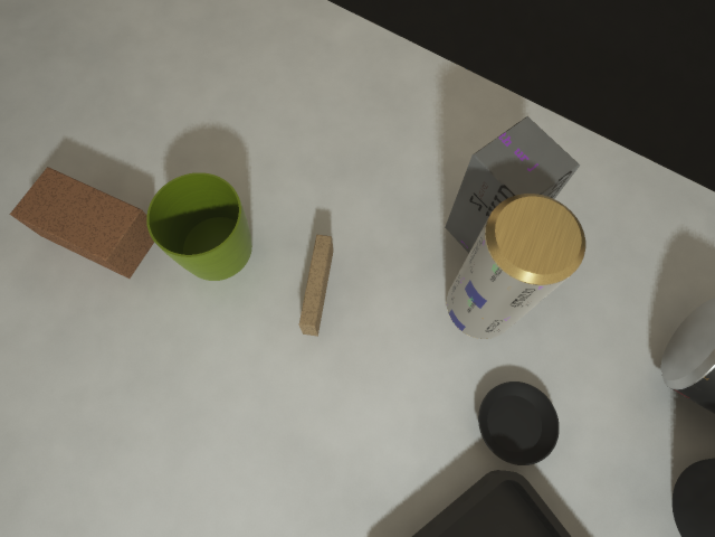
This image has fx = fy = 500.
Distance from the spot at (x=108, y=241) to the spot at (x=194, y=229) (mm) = 67
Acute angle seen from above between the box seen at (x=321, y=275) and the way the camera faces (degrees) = 9
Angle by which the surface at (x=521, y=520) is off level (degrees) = 0
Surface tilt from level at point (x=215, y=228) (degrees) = 0
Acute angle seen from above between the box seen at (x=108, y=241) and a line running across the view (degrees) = 25
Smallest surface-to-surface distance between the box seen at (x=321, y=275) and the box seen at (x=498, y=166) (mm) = 93
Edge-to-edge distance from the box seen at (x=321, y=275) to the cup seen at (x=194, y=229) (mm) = 51
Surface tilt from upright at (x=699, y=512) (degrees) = 3
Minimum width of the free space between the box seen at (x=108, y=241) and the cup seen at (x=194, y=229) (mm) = 17
